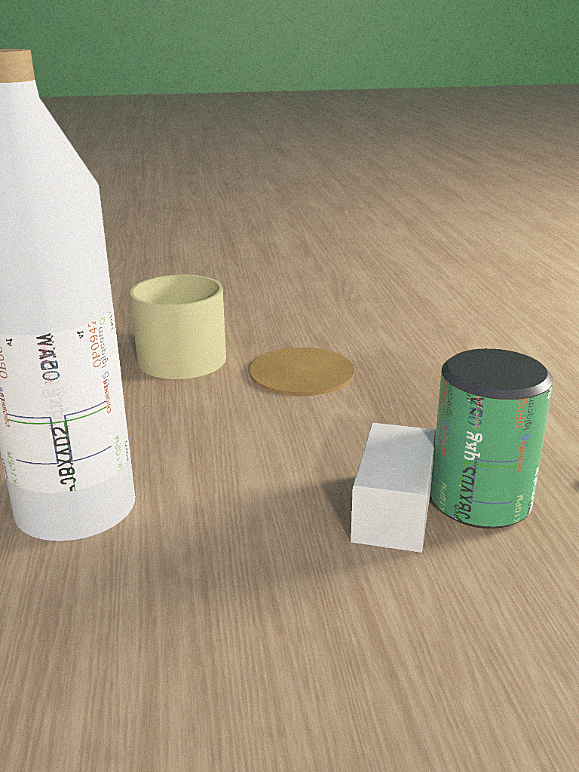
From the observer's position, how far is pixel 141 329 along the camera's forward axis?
2.478 ft

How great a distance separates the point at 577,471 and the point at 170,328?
386 millimetres

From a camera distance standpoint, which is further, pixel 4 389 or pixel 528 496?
pixel 528 496

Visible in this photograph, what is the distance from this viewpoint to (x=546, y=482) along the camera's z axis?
597mm

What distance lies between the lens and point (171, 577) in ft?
1.646

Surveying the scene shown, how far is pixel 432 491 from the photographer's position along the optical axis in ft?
1.866

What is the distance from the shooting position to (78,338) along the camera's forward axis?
481 mm

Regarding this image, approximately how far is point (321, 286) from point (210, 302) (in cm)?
29.1

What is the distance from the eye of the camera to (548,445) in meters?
0.647

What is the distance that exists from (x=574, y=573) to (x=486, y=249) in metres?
0.734

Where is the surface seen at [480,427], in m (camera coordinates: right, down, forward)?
(0.126, 0.027, 0.508)

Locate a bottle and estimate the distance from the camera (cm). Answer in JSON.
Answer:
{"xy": [56, 329], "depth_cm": 47.0}

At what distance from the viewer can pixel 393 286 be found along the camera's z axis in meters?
1.007

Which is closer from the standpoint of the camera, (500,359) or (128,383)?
(500,359)

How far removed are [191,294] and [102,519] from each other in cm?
33.6

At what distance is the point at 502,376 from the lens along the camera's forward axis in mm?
514

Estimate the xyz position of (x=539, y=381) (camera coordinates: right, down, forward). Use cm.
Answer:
(16.4, -0.3, 50.7)

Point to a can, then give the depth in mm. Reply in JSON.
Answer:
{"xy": [489, 436], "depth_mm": 509}
